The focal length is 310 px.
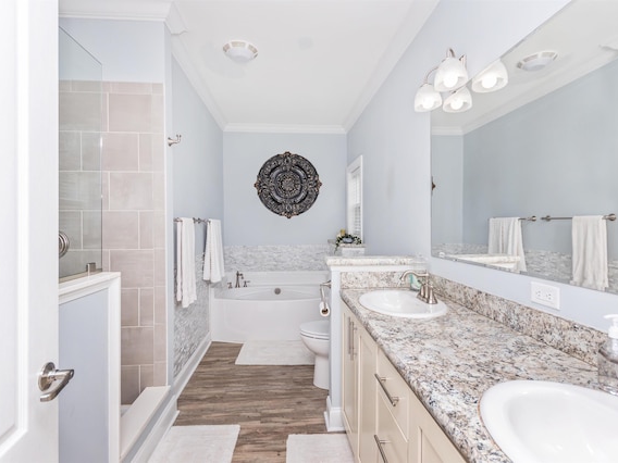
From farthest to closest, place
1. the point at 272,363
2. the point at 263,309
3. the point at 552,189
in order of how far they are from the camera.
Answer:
the point at 263,309, the point at 272,363, the point at 552,189

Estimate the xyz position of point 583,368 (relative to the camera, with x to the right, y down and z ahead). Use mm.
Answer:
(739, 370, 835)

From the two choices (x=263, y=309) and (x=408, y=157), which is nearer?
(x=408, y=157)

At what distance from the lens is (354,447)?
5.32 feet

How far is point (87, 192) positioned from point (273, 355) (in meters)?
2.14

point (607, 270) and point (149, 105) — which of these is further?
point (149, 105)

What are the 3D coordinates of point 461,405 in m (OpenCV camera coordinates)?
(0.33, 0.37, 0.66)

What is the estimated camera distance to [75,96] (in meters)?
1.61

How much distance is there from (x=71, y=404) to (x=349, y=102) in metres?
3.36

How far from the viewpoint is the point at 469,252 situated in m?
1.49

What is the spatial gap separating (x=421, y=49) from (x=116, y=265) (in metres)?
2.37

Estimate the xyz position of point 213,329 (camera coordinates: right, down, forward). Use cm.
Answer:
(-105, 109, 345)

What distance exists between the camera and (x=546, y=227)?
1.03 m

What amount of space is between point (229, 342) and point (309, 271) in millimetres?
1439

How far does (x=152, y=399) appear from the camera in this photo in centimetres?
192

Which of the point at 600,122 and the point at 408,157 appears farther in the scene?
the point at 408,157

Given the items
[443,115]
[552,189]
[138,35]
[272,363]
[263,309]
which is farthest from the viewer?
[263,309]

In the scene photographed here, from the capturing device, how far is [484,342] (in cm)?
103

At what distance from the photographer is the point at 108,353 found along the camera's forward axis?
131 centimetres

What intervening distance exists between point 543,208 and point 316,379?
2049 millimetres

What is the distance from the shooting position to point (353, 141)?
396 centimetres

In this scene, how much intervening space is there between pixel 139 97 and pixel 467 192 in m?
2.04

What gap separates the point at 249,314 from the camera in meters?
3.44
